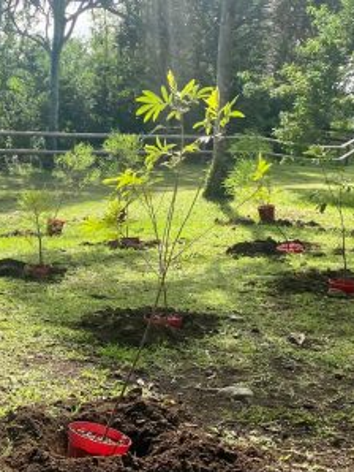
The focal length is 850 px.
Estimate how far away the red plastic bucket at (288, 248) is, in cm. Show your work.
Endpoints: (275, 247), (305, 247)
Physical span ≈ 34.3 cm
Apparent span = 305 − 275 = 30 px
Depth = focal length × physical span ÷ apparent span = 850 × 34.3 ÷ 30 = 971.8 cm
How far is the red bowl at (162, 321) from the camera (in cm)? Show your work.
Endpoints: (146, 321), (183, 321)
Physical span ≈ 26.8 cm
Apparent span = 183 − 146 = 37 px
Depth = focal length × physical span ÷ apparent span = 850 × 26.8 ÷ 37 = 615.7 cm
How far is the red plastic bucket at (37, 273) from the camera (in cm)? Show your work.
Endpoints: (26, 272), (51, 272)
Physical span ≈ 23.7 cm
Apparent span = 51 − 26 = 25 px
Depth = focal length × physical span ÷ apparent span = 850 × 23.7 ÷ 25 = 805.8 cm
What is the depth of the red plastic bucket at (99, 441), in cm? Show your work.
Endpoints: (67, 438), (131, 441)
Physical span ≈ 29.0 cm
Apparent span = √((131 − 67)² + (441 − 438)²) = 64 px
Depth = focal length × physical span ÷ apparent span = 850 × 29.0 ÷ 64 = 385.2 cm
